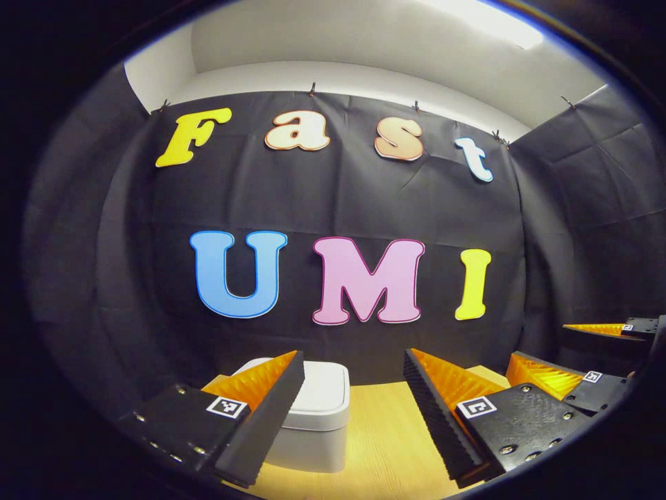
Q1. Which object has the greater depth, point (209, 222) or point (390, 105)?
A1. Point (390, 105).

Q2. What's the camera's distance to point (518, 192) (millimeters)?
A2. 740 mm.

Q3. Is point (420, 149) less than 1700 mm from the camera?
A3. Yep.

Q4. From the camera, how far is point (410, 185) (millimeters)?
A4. 722 mm.

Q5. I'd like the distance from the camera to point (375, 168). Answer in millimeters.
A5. 725 mm.

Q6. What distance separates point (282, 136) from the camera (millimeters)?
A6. 713 mm.

